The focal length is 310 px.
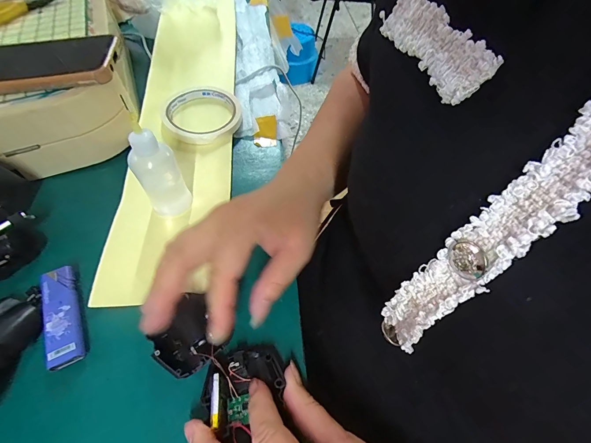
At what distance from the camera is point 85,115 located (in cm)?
29.9

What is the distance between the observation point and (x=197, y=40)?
0.455 meters

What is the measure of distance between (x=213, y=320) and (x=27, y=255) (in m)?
0.192

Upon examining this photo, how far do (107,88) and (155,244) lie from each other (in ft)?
0.516

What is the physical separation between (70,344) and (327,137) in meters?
0.266

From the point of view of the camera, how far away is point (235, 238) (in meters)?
0.205

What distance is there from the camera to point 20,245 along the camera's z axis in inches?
10.50

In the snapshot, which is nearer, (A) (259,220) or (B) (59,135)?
(A) (259,220)

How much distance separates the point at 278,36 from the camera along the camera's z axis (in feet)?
2.433

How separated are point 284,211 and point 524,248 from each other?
14.4 cm

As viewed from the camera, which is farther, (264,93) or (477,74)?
(264,93)

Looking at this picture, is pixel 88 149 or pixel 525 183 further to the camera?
pixel 88 149

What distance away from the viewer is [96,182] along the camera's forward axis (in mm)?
338

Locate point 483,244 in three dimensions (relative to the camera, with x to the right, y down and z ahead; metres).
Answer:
(0.077, 0.009, 0.128)

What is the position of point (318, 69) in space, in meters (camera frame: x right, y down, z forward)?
(0.129, -0.841, 1.720)

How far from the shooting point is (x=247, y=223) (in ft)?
0.686

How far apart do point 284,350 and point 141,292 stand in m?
0.128

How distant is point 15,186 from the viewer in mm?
302

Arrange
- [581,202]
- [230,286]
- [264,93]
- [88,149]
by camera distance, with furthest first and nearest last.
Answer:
[264,93]
[88,149]
[230,286]
[581,202]

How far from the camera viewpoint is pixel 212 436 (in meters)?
0.184

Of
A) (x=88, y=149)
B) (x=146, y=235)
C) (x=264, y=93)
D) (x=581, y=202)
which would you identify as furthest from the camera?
(x=264, y=93)

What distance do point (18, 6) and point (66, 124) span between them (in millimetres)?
202

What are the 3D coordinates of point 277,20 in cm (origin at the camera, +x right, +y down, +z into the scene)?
(-4.1, -46.9, 72.4)
